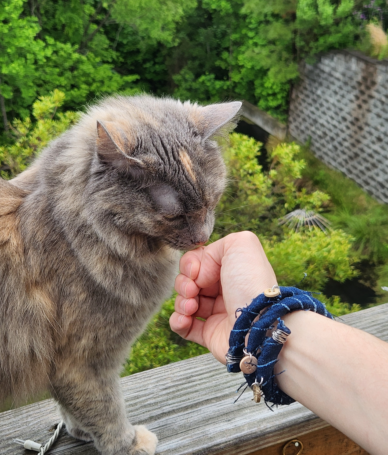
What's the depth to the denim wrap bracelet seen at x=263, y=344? That's 363 millimeters.
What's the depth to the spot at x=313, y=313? That's 366 millimeters.
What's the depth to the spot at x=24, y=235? That's 405 millimeters.
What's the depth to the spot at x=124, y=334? That's 432 millimeters.
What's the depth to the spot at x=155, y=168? That's 391 millimeters.
